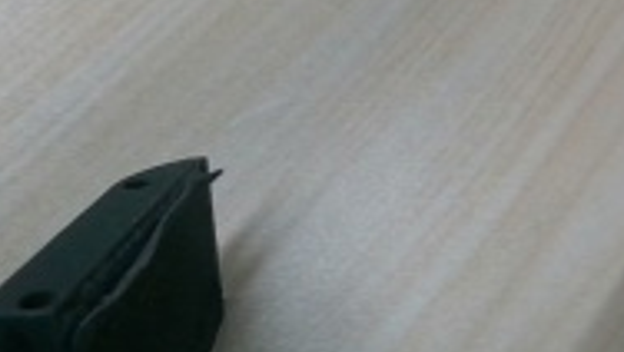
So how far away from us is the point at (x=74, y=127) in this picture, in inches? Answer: That's 5.2 in.
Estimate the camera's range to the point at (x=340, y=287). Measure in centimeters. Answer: The camera is 11.4 cm from the point at (x=340, y=287).
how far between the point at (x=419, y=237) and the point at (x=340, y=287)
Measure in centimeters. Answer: Roughly 1.5 cm.
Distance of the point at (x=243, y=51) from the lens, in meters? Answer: Maybe 0.135 m.
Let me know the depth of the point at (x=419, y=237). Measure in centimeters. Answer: 11.6 cm or so.
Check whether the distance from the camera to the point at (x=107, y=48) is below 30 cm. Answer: Yes.
